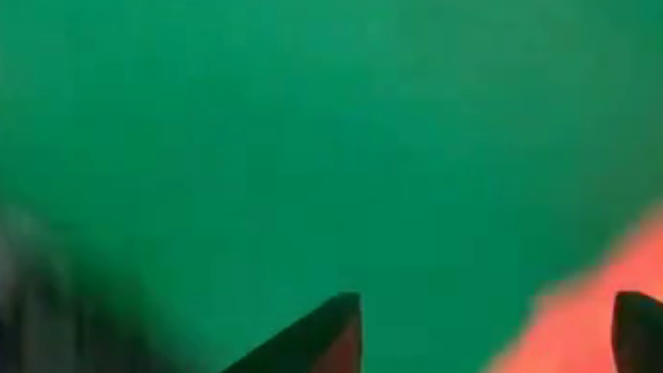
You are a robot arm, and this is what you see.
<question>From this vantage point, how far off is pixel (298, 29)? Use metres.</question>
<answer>Maybe 0.285m.</answer>
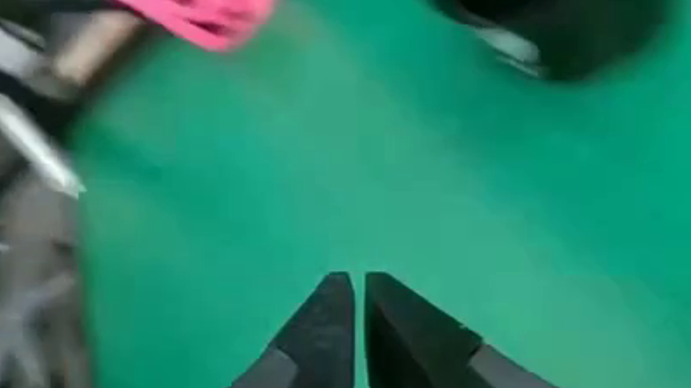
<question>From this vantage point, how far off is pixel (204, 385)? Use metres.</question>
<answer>Maybe 0.407m.</answer>
